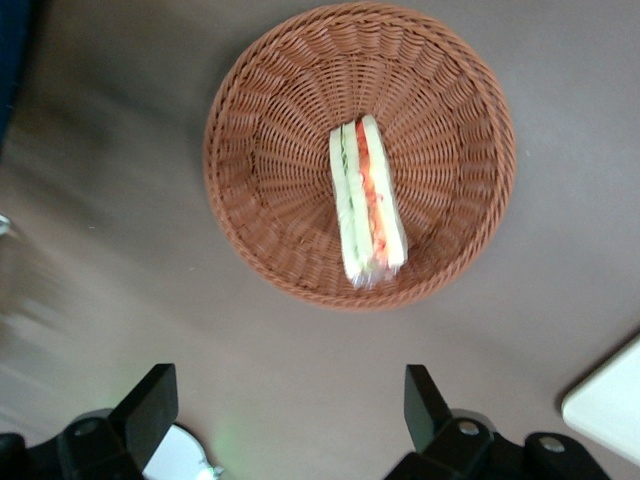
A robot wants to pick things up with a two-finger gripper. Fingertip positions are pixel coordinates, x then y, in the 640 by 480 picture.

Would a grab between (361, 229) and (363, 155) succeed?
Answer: No

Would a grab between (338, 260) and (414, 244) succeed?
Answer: Yes

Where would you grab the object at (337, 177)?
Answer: [[326, 204], [399, 182]]

